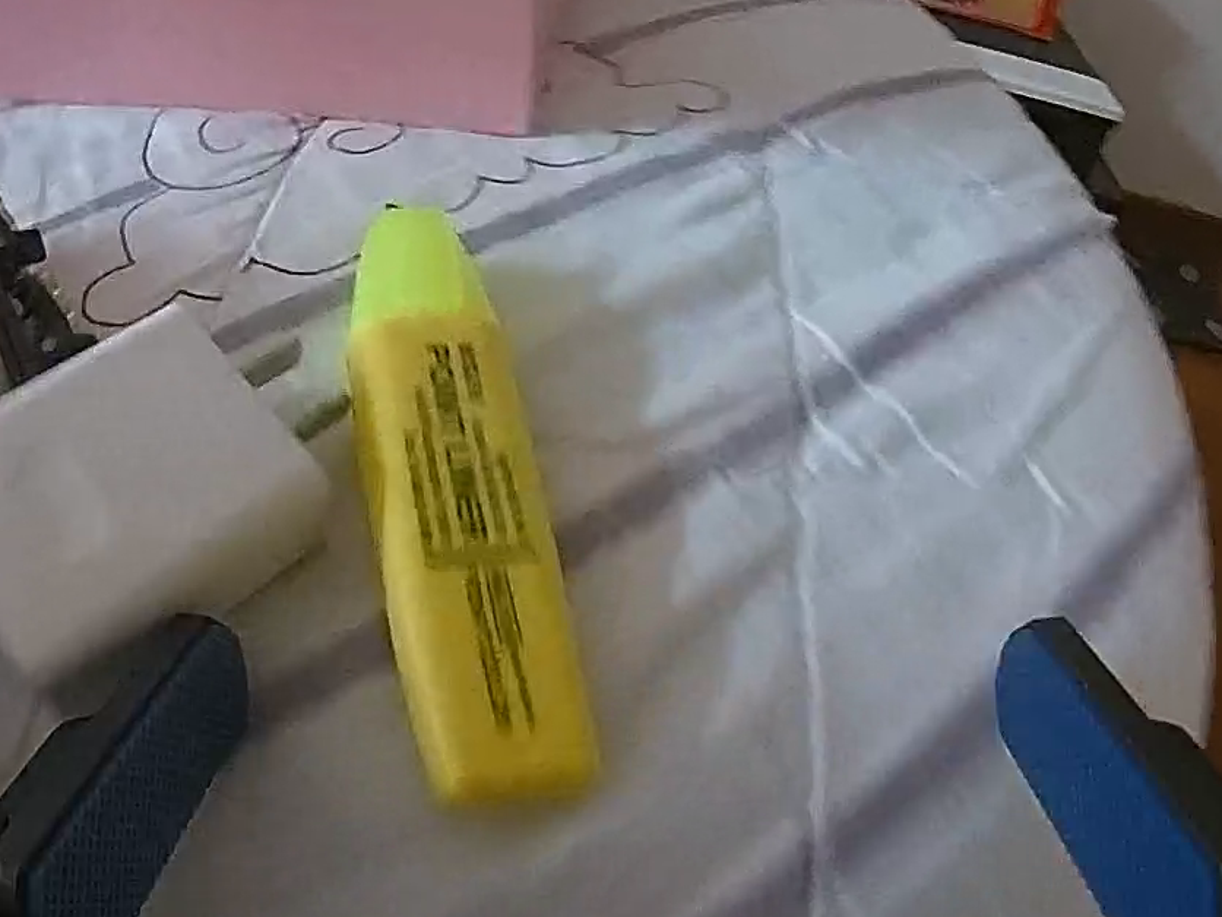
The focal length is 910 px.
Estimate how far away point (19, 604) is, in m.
0.088
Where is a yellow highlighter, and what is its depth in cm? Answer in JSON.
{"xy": [481, 625], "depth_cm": 10.6}
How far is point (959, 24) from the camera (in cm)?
105.2
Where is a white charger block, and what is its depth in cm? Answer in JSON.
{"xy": [132, 487], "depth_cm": 10.2}
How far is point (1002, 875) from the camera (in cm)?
9.8
